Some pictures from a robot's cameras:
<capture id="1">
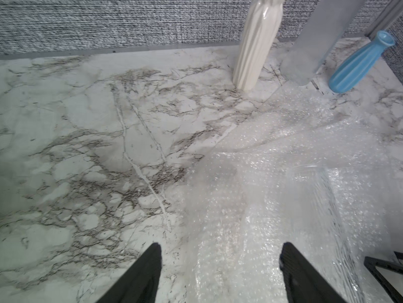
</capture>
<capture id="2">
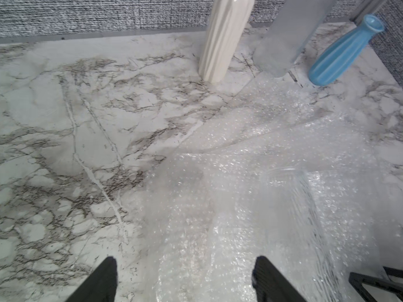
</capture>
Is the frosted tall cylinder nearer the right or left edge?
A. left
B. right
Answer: B
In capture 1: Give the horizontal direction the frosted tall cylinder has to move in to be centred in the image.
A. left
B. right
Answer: A
